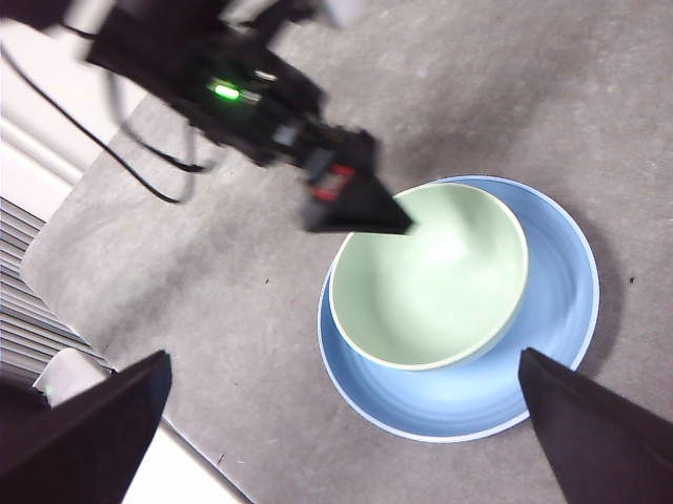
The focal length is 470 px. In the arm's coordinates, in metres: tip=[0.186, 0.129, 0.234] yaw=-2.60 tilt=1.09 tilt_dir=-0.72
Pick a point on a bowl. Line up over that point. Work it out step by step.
Bowl: pixel (431, 273)
Where the gripper would land: (531, 497)
Gap right in the image: about -0.037 m
Gap up in the image: about 0.156 m
Image right, in the arm's axes = (cos(yaw), sin(yaw)) = (cos(-2.60), sin(-2.60)) = (-0.857, -0.516)
Image up, in the arm's axes = (-sin(yaw), cos(yaw)) = (0.516, -0.857)
Move = gap right * image right + gap up * image up = -0.037 * (-0.857, -0.516) + 0.156 * (0.516, -0.857) = (0.112, -0.115) m
Target = tip + move = (0.186, 0.129) + (0.112, -0.115) = (0.298, 0.014) m
Distance to move = sqrt(0.112^2 + (-0.115)^2) = 0.161 m
Already lined up (within 0.02 m)? 0.161 >= 0.02, so no
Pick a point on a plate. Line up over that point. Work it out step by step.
Plate: pixel (561, 305)
Where the gripper would land: (531, 497)
Gap right in the image: about 0.045 m
Gap up in the image: about 0.111 m
Image right, in the arm's axes = (cos(yaw), sin(yaw)) = (cos(-2.60), sin(-2.60)) = (-0.857, -0.516)
Image up, in the arm's axes = (-sin(yaw), cos(yaw)) = (0.516, -0.857)
Move = gap right * image right + gap up * image up = 0.045 * (-0.857, -0.516) + 0.111 * (0.516, -0.857) = (0.019, -0.118) m
Target = tip + move = (0.186, 0.129) + (0.019, -0.118) = (0.205, 0.011) m
Distance to move = sqrt(0.019^2 + (-0.118)^2) = 0.120 m
Already lined up (within 0.02 m)? 0.120 >= 0.02, so no
